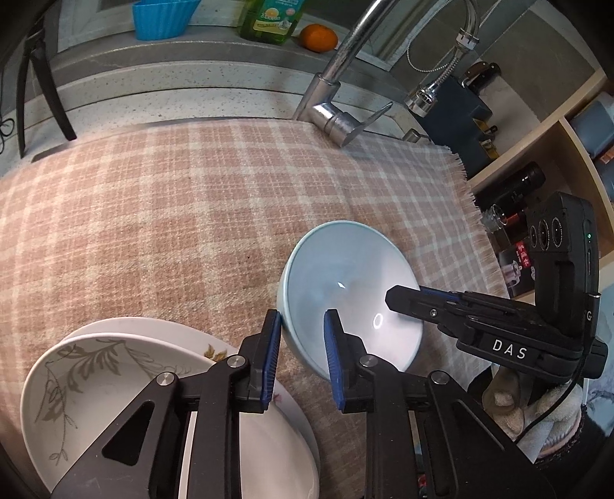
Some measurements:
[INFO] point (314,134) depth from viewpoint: 282 mm
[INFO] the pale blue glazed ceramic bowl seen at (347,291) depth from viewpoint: 172 mm
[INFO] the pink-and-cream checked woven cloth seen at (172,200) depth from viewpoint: 171 mm
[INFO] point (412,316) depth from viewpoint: 145 mm
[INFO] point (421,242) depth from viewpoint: 287 mm
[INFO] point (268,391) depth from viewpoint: 71 mm
